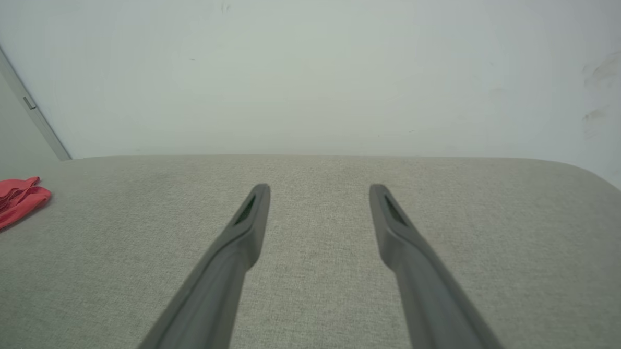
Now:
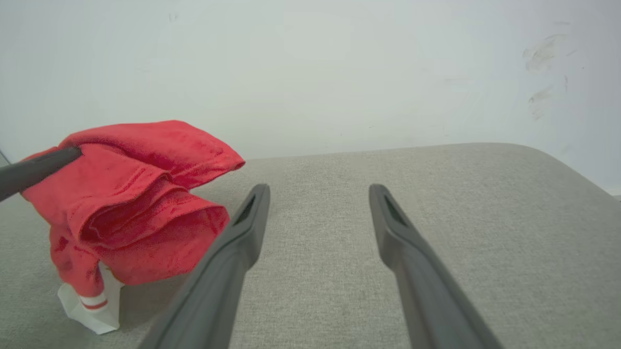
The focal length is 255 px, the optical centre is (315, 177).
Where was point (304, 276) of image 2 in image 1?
[351, 282]
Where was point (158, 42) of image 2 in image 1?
[208, 32]
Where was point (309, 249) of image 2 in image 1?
[355, 254]
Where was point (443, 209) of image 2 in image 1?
[494, 227]
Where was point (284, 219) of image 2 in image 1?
[328, 221]
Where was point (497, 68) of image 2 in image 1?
[553, 81]
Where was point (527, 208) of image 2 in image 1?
[583, 235]
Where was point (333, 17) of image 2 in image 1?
[386, 18]
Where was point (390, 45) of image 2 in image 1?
[442, 49]
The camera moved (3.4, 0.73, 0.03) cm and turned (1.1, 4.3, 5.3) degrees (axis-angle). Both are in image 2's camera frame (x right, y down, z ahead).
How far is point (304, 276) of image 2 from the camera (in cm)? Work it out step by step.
In image 1: (351, 282)
Lens distortion: small
Without the rotation = (351, 282) rotated by (-1.1, -4.3, -5.3) degrees = (342, 284)
Disparity in x = 342 - 304 = 38 px
Pixels from centre = 342 - 315 = 27 px
Depth = (focal length * move right - pixels from centre * move ahead) / disparity = (255 * 3.4 - 27 * 0.03) / 38 = (867 - 0.81) / 38 = 866.19 / 38 = 22.8 cm
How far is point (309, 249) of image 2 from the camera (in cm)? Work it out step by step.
In image 1: (355, 254)
Lens distortion: small
Without the rotation = (355, 254) rotated by (-1.1, -4.3, -5.3) degrees = (343, 255)
Disparity in x = 343 - 309 = 34 px
Pixels from centre = 343 - 315 = 28 px
Depth = (focal length * move right - pixels from centre * move ahead) / disparity = (255 * 3.4 - 28 * 0.03) / 34 = (867 - 0.84) / 34 = 866.16 / 34 = 25.5 cm
